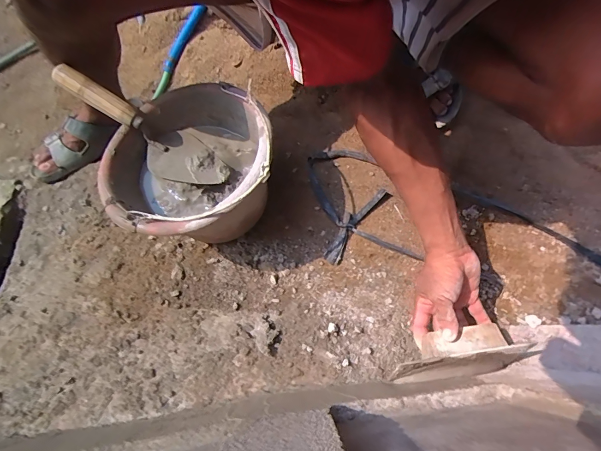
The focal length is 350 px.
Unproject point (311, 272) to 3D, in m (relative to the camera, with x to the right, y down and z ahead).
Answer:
(0.017, 0.074, 0.553)

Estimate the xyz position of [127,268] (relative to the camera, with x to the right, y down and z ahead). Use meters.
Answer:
(-0.287, 0.072, 0.577)

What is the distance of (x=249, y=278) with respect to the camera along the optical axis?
1.838 feet

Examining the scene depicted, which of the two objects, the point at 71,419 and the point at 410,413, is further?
the point at 71,419

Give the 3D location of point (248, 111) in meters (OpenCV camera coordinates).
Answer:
(-0.073, -0.161, 0.487)

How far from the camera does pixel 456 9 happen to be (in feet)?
1.213

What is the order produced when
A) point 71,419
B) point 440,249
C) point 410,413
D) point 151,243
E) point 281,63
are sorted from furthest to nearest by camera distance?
point 281,63, point 151,243, point 71,419, point 440,249, point 410,413

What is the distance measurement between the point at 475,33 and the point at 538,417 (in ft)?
1.203

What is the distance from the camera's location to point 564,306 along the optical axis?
50.7cm

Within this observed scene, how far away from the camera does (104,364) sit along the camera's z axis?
505mm

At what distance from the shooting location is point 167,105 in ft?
1.741

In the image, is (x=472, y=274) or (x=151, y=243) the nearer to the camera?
(x=472, y=274)

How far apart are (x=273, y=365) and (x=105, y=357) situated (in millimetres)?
245

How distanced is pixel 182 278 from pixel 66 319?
182 millimetres

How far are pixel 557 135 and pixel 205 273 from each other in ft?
1.618

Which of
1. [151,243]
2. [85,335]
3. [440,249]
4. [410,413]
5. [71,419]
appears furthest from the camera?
[151,243]

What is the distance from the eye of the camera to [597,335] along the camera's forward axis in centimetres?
47.8

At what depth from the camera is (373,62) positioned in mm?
338

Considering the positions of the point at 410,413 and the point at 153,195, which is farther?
the point at 153,195

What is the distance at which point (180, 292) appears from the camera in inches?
21.65

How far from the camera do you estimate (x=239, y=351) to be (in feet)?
1.692

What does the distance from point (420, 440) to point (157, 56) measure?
85.1 centimetres

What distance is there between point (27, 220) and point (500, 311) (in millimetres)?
801
